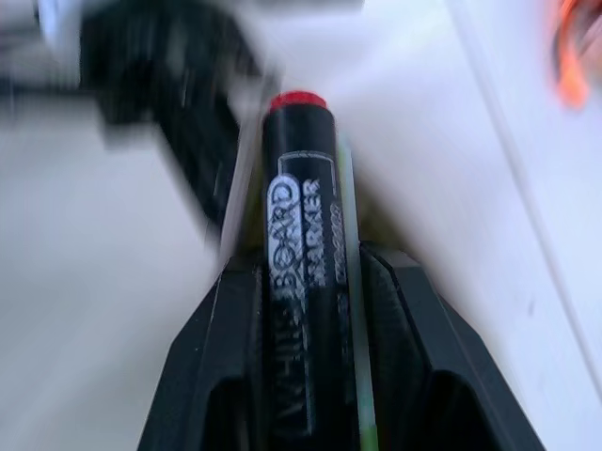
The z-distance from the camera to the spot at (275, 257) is 8 cm.
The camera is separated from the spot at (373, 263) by 8 cm.
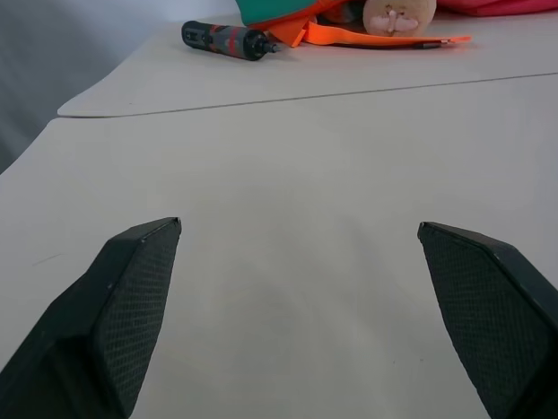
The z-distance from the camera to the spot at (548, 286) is 6 cm.
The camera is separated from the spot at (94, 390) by 6 cm.
